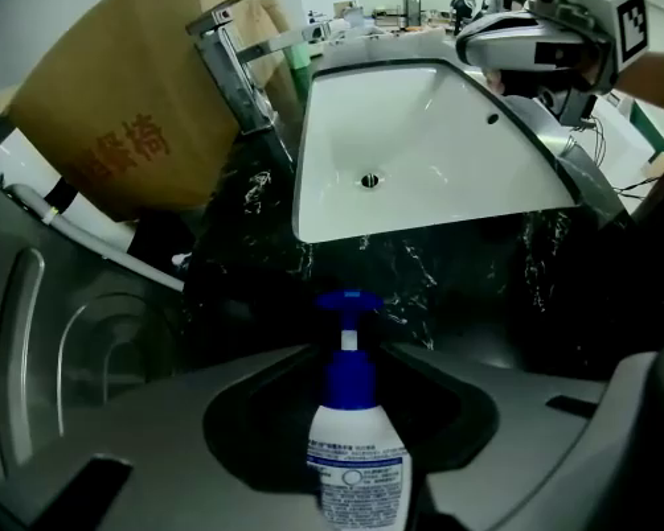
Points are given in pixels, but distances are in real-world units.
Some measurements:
Operator: Based on this photo, what's the distance between the spot at pixel (241, 304) and the spot at pixel (323, 262)?
Robot: Roughly 7.3 cm.
Operator: Based on this photo, what's the distance between the spot at pixel (320, 148) and the spot at pixel (349, 81)?
Robot: Roughly 25.6 cm.
Operator: Based on this photo, what's the distance between the spot at pixel (166, 201) and the spot at pixel (274, 138)?
Robot: Roughly 35.7 cm.
Operator: Do you think the spot at pixel (323, 262) or the spot at pixel (446, 78) is closer to the camera?
Robot: The spot at pixel (323, 262) sits closer.
Operator: Please tell me whether the spot at pixel (274, 138) or the spot at pixel (166, 201) is farther from the camera.
Robot: That's the spot at pixel (166, 201).
Operator: Tell me: the spot at pixel (241, 304) or the spot at pixel (320, 148), which is nearer the camera?
Robot: The spot at pixel (241, 304) sits closer.
Operator: How far is the spot at pixel (349, 81) from me, looking through this camera?
Robot: The spot at pixel (349, 81) sits about 32.3 cm away.
